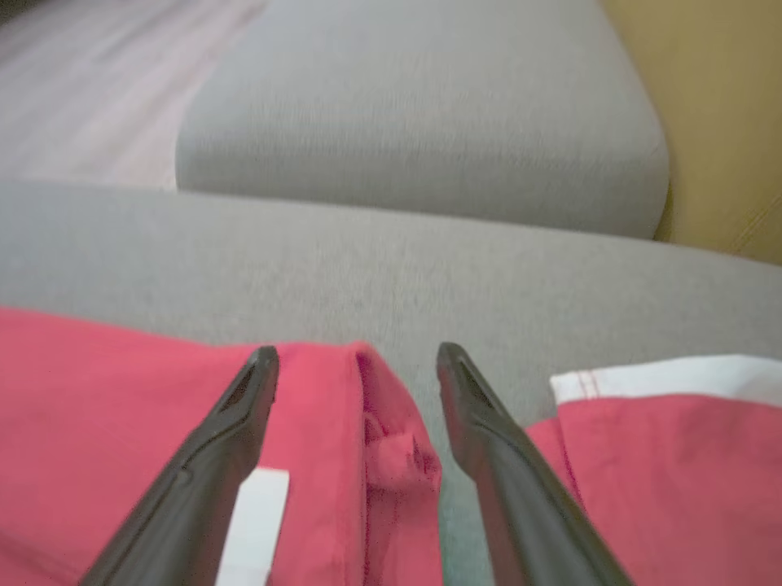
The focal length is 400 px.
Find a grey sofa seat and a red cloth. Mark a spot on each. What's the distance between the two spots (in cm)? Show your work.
Grey sofa seat: at (436, 107), depth ≈ 41.1 cm
Red cloth: at (19, 413), depth ≈ 17.9 cm
Offset across the image ≈ 35.7 cm
Depth offset = 41.1 - 17.9 = 23.2 cm
Distance = √(offset across the image² + depth offset²) = √(35.7² + 23.2²) = 42.6 cm
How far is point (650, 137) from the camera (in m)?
0.395
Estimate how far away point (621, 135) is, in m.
0.391
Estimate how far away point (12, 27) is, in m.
1.710
